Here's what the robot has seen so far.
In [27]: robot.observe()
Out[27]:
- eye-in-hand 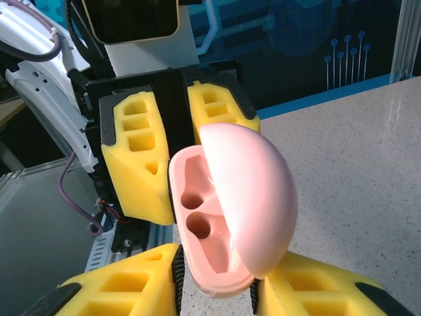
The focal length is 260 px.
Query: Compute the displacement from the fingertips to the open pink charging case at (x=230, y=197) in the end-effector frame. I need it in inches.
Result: right by 0.1 / up by 1.4 / back by 0.6
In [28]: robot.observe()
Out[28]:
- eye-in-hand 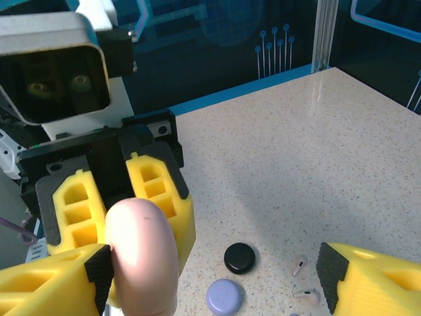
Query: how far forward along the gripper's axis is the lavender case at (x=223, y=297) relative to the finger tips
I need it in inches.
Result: 6.6
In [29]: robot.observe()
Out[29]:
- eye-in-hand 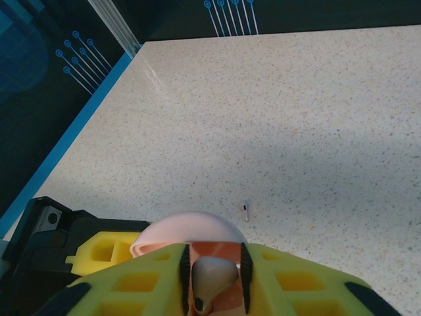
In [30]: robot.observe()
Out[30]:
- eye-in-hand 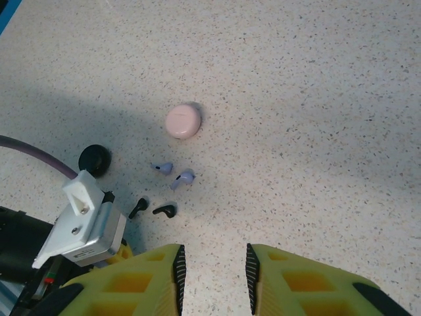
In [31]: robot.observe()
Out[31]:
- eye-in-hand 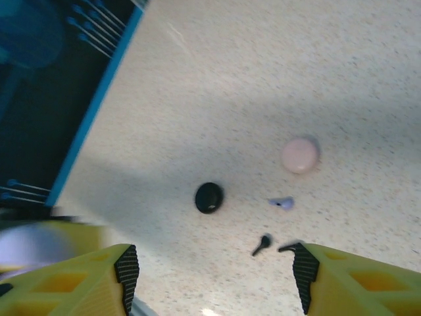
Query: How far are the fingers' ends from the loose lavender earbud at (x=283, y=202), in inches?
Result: 10.2
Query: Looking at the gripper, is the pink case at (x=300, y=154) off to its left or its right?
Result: right
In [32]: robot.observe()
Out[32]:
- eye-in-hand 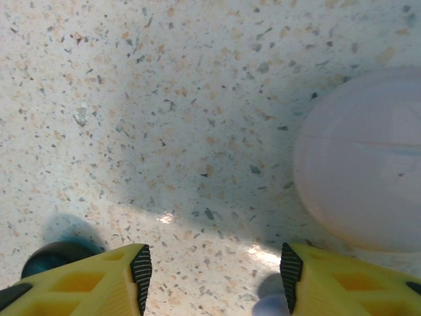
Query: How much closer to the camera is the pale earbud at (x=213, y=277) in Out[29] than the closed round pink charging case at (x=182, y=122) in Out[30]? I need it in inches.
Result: 9.9
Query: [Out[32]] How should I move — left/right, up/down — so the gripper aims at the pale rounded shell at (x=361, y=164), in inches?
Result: right by 1.4 / up by 1.7
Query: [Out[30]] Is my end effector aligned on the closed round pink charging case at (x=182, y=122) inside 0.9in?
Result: Nope
